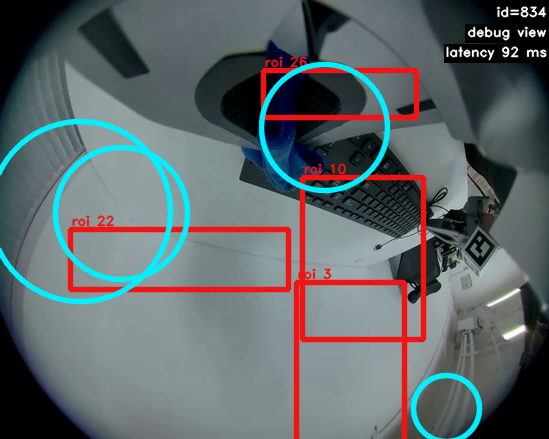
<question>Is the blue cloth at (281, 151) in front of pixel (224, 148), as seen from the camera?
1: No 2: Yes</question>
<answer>2</answer>
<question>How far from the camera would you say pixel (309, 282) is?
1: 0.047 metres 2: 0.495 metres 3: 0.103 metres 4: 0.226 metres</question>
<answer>2</answer>
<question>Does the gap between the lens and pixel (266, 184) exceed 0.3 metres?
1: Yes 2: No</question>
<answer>2</answer>
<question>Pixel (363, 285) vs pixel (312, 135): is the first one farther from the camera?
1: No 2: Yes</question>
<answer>2</answer>
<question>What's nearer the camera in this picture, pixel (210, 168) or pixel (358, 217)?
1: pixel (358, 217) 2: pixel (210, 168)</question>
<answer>2</answer>
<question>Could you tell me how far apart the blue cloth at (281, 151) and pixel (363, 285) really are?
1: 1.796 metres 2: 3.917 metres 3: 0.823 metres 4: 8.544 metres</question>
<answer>3</answer>
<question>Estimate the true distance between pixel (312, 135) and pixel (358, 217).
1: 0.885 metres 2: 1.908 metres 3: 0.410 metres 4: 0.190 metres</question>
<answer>4</answer>
